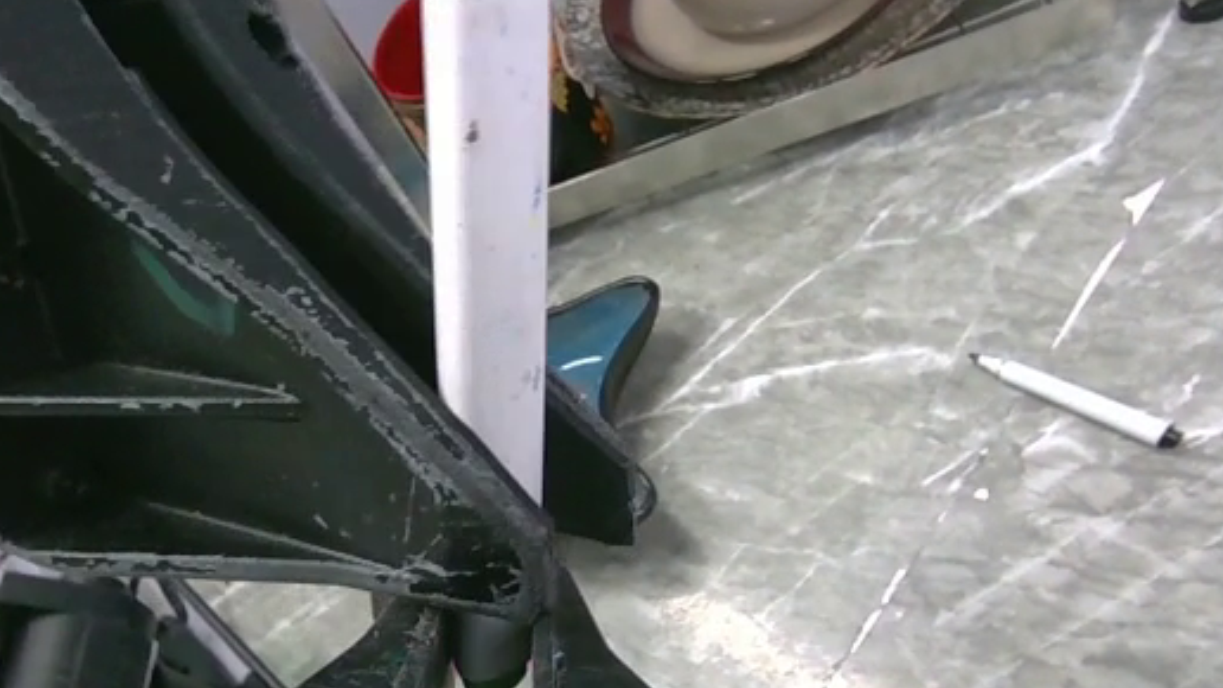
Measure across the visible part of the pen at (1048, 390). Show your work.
Real span ≈ 8.5 cm
Opposite edges: (973, 361), (1180, 442)
Apparent span = sqrt((1180 - 973)^2 + (442 - 361)^2) = 222 px
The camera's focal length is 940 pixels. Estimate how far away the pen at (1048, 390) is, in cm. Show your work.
Depth = focal length * real span / apparent span = 940 * 8.5 / 222 = 36.0 cm
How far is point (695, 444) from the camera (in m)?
0.459
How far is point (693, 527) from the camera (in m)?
0.436
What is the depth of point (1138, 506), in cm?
35.2
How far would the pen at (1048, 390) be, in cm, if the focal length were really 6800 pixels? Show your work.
Depth = focal length * real span / apparent span = 6800 * 8.5 / 222 = 260.4 cm
